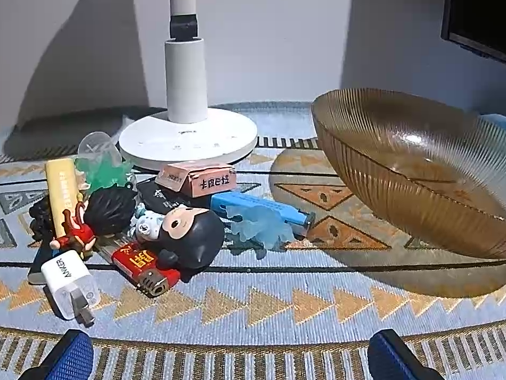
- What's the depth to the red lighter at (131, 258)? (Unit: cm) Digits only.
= 20.8
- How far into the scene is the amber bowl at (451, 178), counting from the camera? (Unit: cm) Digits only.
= 31.4
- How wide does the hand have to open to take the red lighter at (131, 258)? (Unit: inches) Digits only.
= 0.9
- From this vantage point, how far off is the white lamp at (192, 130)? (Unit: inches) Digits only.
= 14.0
